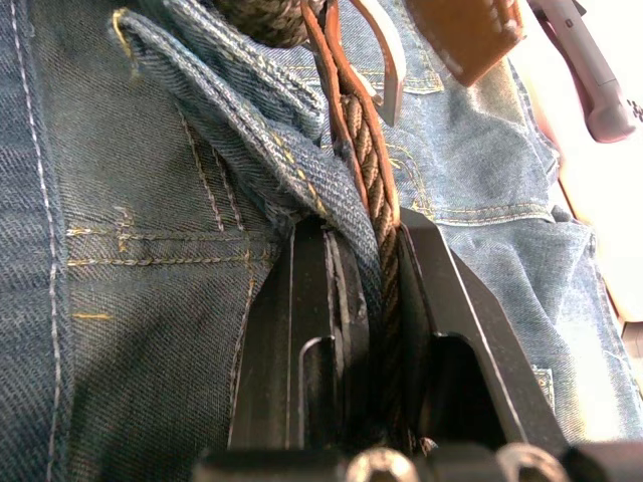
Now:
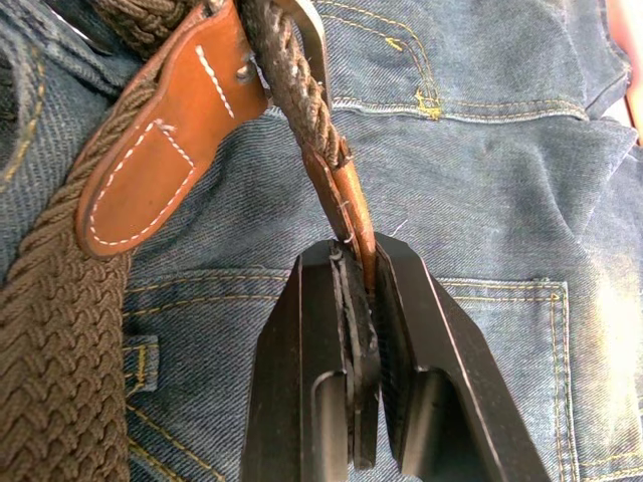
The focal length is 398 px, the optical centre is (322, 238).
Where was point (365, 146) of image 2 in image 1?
hidden
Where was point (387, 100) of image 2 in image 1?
hidden
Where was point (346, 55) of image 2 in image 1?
hidden
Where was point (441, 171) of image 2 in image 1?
hidden
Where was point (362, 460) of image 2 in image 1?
on the gripper
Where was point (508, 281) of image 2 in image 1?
hidden
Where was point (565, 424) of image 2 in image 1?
out of view
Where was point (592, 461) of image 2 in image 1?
out of view
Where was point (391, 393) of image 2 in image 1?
on the gripper
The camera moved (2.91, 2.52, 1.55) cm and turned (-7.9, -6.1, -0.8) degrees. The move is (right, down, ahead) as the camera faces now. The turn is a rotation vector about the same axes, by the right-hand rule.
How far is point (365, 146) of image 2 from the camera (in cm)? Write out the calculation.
In image 1: hidden, so can't triangulate
Depth ≈ 16.8 cm
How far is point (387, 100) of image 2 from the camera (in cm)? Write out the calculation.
In image 1: hidden, so can't triangulate
Depth ≈ 18.2 cm
